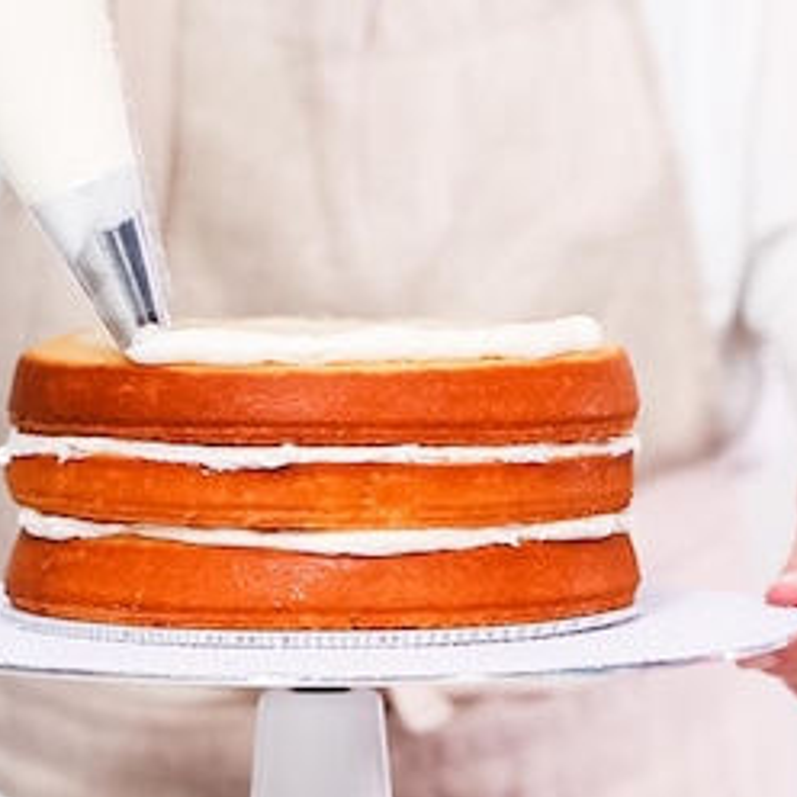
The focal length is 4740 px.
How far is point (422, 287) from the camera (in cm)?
212.3
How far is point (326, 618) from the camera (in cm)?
150.1
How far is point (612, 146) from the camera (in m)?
2.145
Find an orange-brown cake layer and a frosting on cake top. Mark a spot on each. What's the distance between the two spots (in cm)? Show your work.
Orange-brown cake layer: pixel (316, 586), depth ≈ 150.1 cm
Frosting on cake top: pixel (358, 342), depth ≈ 151.3 cm
Offset across the image ≈ 7.9 cm
Depth offset = 151.3 - 150.1 = 1.2 cm
Total distance = sqrt(offset across the image^2 + depth offset^2) = sqrt(7.9^2 + 1.2^2) = 8.0 cm
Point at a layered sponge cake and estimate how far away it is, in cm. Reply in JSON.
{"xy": [326, 480], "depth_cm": 150.6}
